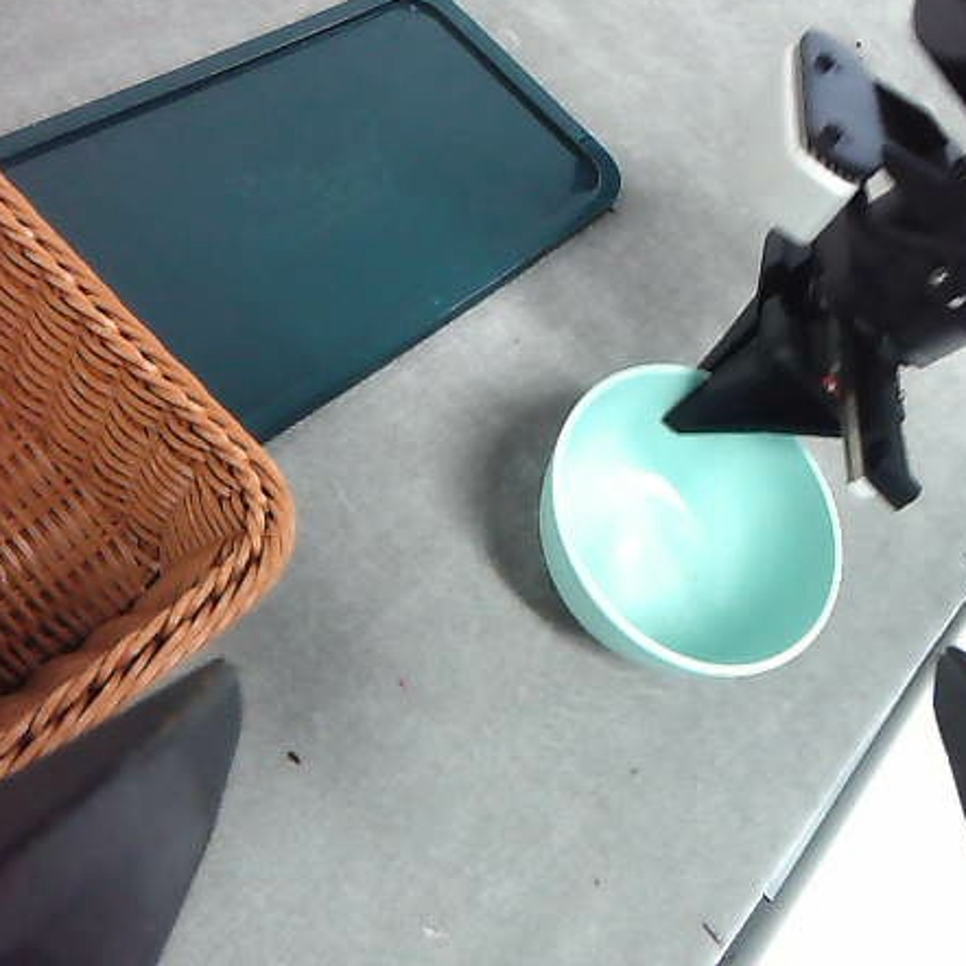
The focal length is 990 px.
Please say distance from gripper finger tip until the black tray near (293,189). around 0.366 m
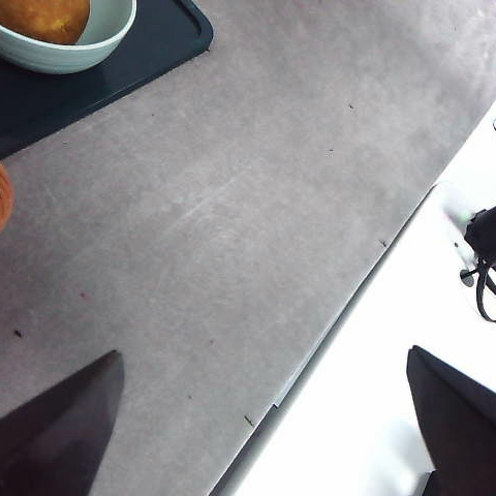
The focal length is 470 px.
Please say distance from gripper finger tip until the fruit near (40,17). around 0.302 m
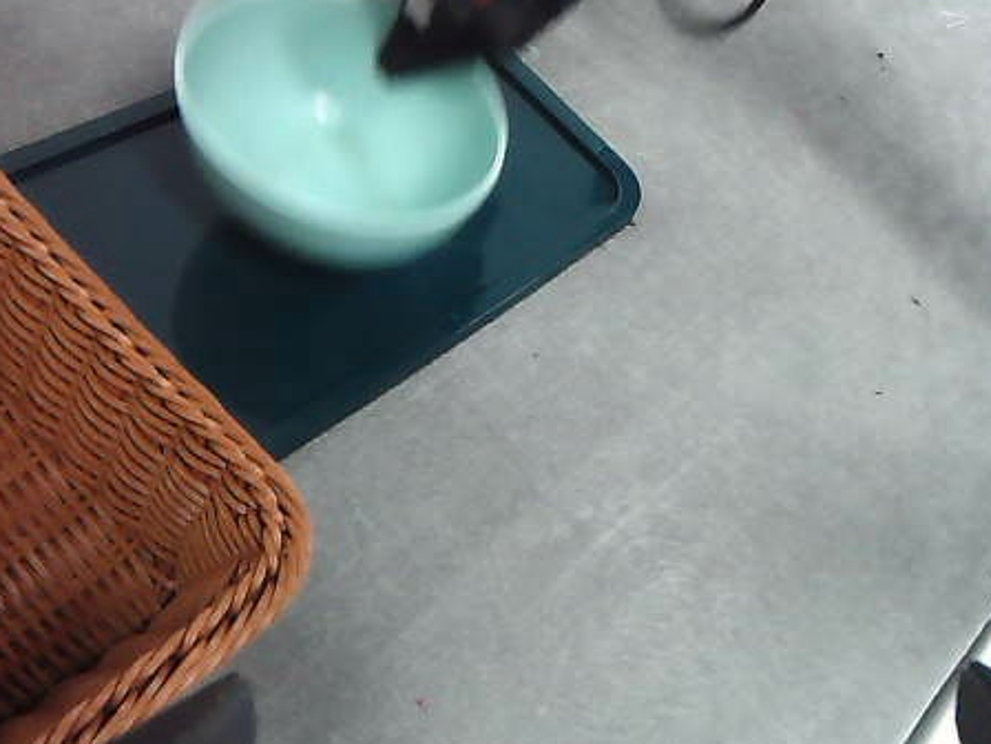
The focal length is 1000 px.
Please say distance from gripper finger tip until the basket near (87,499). around 0.282 m
